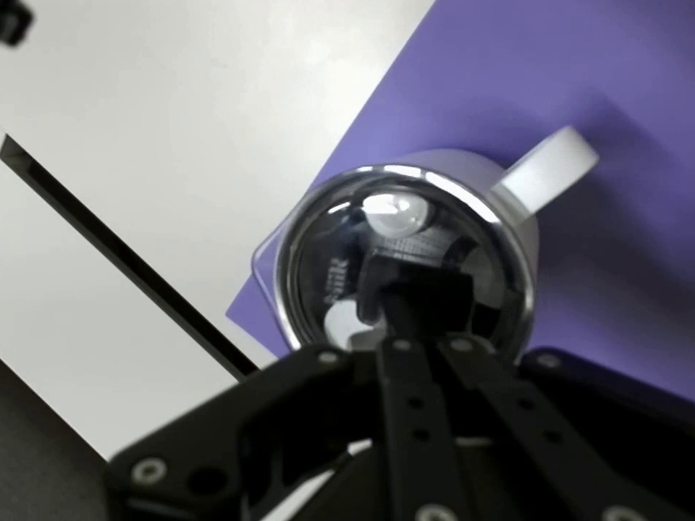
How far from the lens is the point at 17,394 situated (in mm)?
418

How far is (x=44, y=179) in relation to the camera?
0.341 meters

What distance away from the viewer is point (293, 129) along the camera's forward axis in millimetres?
273

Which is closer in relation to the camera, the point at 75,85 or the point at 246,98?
the point at 246,98

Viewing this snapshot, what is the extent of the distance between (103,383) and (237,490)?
34.1cm

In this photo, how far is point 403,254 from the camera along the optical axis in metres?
0.179

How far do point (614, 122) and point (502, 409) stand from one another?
176 mm

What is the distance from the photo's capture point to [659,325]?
251 mm

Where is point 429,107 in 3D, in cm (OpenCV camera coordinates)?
(3.7, -7.1, 24.9)

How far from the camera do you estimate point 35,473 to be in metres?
0.392

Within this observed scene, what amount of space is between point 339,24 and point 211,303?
17.7cm

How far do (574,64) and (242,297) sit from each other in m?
0.207

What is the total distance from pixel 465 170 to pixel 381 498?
13.1 cm

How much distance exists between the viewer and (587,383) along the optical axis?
0.116 metres

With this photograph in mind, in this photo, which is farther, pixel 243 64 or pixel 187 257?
pixel 187 257

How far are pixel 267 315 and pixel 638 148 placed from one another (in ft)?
0.666

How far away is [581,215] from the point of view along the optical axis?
24.5 centimetres

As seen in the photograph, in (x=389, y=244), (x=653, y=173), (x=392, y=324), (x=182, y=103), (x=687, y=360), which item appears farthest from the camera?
(x=182, y=103)

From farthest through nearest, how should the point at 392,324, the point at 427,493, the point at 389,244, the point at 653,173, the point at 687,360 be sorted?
the point at 687,360 → the point at 653,173 → the point at 389,244 → the point at 392,324 → the point at 427,493

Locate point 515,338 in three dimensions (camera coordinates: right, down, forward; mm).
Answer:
(53, 25, 174)

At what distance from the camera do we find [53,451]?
1.346 feet

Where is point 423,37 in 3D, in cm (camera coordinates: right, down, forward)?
(3.3, -10.0, 24.1)

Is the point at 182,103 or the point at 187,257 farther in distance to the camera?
the point at 187,257
